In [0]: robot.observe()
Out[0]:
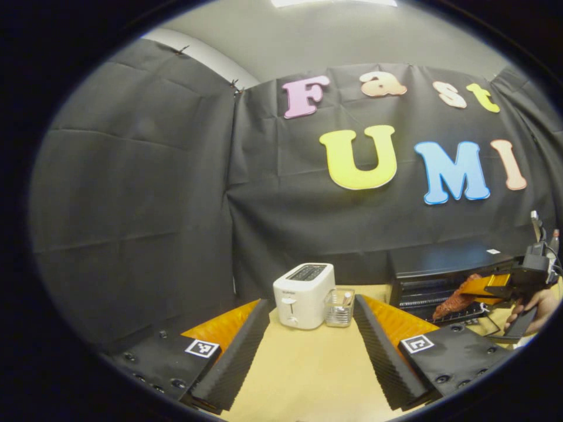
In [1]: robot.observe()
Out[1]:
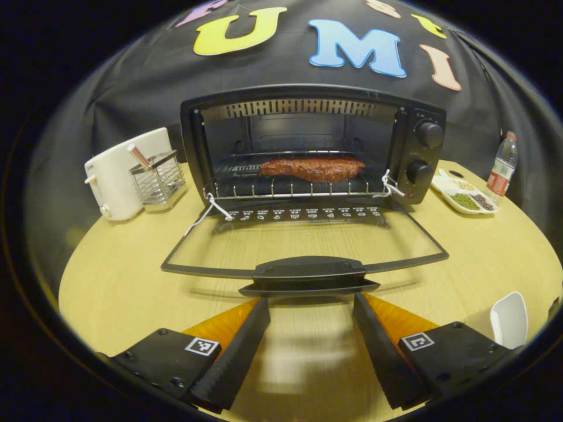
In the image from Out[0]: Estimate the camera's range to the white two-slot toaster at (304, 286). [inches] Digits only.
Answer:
17.3
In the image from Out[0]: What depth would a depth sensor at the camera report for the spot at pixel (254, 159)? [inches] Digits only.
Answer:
37.8
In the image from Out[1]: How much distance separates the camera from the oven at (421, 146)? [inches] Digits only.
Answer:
7.5
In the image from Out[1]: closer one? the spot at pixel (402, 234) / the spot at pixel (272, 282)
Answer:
spot at pixel (272, 282)
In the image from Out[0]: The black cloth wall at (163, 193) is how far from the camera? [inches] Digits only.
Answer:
25.3
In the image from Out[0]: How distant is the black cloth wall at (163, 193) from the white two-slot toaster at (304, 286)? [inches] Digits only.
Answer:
25.3
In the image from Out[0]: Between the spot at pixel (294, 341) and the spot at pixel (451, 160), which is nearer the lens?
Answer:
spot at pixel (294, 341)
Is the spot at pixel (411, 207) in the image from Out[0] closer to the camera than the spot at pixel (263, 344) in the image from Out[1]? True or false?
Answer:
false
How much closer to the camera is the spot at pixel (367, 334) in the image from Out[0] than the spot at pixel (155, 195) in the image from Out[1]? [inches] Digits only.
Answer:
9.3
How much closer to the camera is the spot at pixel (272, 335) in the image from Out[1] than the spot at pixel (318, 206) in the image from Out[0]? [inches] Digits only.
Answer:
26.5
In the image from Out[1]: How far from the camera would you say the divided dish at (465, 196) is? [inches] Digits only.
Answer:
10.2
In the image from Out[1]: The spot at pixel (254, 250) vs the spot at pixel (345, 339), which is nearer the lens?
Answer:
spot at pixel (345, 339)
